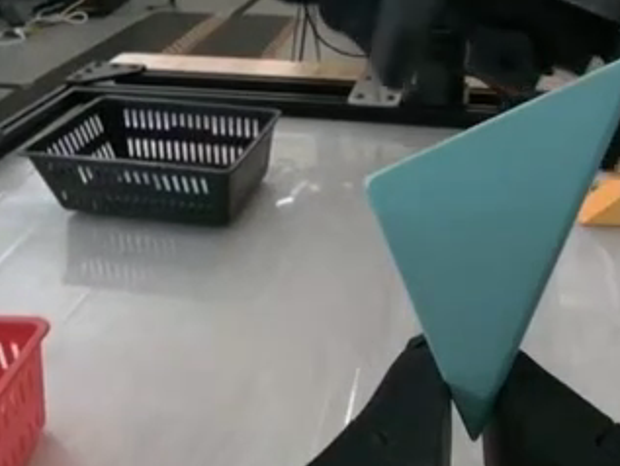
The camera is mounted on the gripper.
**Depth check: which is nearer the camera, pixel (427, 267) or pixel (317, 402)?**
Pixel (427, 267), it seems.

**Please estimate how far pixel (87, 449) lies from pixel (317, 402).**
I get 10.8 cm.

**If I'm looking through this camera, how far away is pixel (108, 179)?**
The camera is 46.6 cm from pixel (108, 179).

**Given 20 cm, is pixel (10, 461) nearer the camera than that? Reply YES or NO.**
NO

